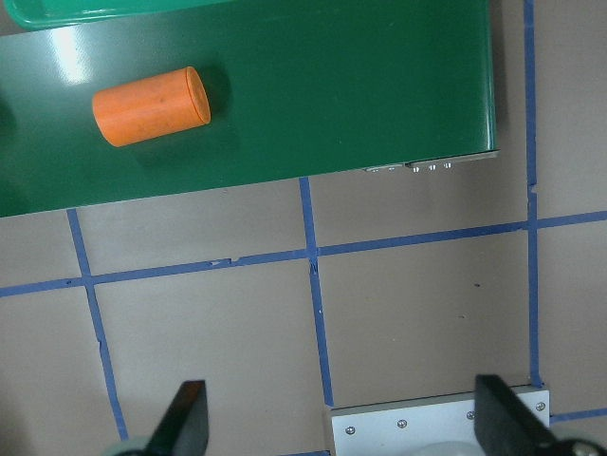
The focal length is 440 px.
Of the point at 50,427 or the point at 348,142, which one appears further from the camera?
the point at 50,427

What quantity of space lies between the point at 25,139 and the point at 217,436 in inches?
14.90

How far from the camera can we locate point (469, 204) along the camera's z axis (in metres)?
0.47

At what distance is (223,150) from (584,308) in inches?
16.87

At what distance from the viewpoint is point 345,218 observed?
46.7 cm

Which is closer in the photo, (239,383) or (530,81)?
(530,81)

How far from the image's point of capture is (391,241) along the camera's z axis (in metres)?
0.47

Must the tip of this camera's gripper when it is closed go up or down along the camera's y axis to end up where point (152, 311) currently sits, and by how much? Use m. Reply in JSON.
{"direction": "down", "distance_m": 0.034}

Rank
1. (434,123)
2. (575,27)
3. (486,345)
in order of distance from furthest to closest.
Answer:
1. (486,345)
2. (575,27)
3. (434,123)

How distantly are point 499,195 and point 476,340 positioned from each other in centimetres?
16.5

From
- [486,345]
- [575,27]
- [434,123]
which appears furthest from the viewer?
[486,345]

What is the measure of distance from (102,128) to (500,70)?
37.4cm

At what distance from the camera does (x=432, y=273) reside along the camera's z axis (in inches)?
18.95

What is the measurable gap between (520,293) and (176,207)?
0.38 metres

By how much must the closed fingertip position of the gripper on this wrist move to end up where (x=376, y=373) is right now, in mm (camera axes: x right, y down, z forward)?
(69, 109, 345)

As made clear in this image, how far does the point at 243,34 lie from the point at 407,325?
1.117 feet

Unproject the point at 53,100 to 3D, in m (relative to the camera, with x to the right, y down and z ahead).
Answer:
(-0.215, -0.109, 0.375)

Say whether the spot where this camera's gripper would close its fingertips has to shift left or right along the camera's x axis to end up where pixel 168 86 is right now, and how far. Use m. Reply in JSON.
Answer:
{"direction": "left", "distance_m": 0.120}

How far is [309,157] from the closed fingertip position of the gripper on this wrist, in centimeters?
25.2

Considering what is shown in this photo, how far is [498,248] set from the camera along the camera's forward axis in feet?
1.56

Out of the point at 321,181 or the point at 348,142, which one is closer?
the point at 348,142

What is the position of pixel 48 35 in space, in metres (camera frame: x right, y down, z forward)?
(-0.214, -0.160, 0.366)

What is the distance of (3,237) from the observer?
468mm

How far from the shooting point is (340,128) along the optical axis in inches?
14.89

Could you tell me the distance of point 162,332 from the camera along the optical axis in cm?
49.2

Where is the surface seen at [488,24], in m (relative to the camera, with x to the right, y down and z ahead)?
(0.153, -0.170, 0.368)

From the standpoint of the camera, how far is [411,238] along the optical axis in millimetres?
473
